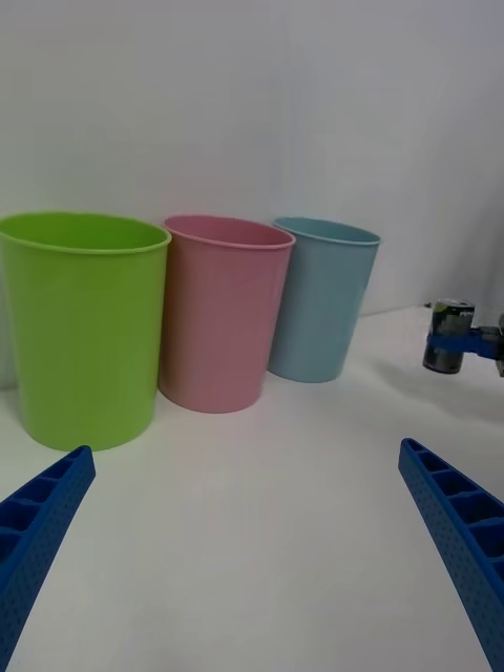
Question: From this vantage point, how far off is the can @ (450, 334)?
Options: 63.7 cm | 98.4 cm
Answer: 63.7 cm

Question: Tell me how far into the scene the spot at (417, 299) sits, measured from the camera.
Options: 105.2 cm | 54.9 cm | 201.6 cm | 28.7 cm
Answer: 105.2 cm

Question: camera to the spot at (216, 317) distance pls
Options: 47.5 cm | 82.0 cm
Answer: 47.5 cm

